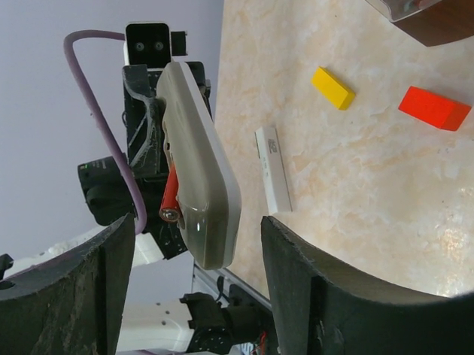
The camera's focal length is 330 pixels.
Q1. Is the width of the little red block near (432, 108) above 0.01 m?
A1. Yes

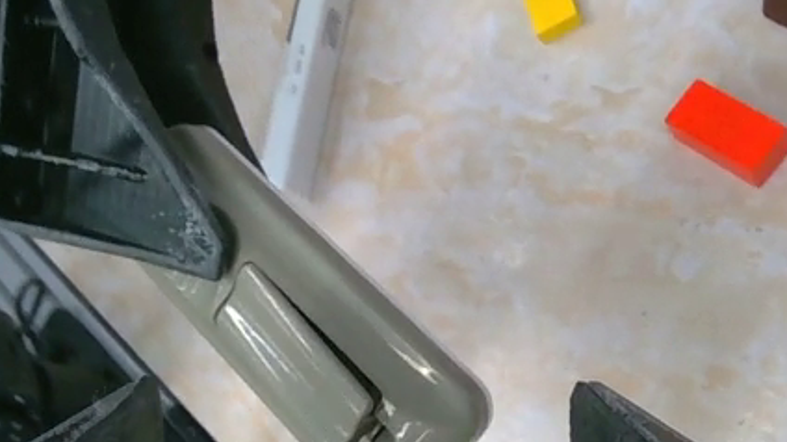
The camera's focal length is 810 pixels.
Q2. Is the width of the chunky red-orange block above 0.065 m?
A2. No

